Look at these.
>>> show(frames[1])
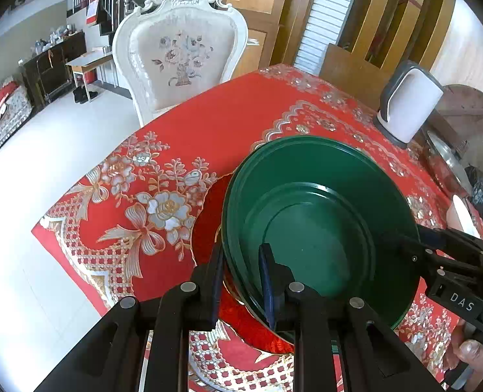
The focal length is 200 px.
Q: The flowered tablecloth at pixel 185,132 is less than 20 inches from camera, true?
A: yes
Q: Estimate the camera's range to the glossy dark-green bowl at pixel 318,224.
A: roughly 7.3 inches
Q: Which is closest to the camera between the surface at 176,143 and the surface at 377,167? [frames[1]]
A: the surface at 377,167
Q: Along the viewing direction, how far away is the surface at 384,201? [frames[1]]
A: roughly 6.4 inches
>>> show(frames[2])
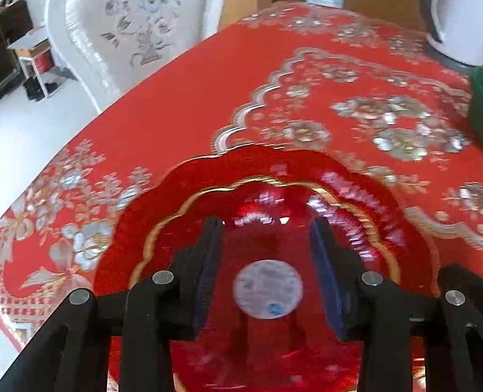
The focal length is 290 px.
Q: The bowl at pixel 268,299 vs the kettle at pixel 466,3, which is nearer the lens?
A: the bowl
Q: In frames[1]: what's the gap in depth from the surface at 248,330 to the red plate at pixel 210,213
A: roughly 1.9 inches
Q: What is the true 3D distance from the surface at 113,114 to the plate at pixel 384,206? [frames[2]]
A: roughly 12.6 inches
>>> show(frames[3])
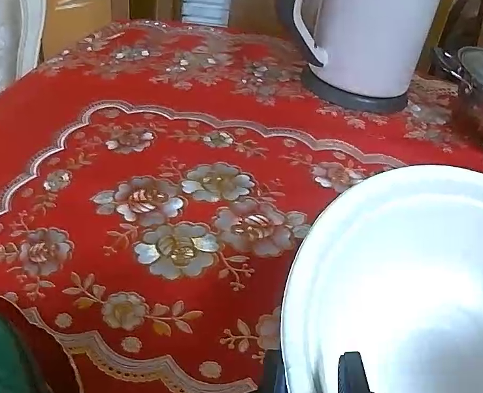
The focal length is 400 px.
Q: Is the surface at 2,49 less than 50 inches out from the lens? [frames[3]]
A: yes
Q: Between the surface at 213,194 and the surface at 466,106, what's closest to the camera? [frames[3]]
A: the surface at 213,194
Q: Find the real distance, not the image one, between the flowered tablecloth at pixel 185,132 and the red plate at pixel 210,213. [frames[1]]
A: roughly 7.0 inches
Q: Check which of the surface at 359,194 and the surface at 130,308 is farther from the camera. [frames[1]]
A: the surface at 359,194
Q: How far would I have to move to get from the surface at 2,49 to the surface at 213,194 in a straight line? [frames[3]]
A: roughly 24.4 inches
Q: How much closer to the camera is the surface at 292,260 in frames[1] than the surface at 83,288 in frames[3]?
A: 3.6 inches
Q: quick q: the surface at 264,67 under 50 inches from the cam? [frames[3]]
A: yes
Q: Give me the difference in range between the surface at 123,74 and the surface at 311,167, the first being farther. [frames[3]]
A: roughly 5.0 inches
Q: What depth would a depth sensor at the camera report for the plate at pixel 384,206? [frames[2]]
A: roughly 6.6 inches
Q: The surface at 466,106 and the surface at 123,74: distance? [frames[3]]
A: roughly 16.7 inches
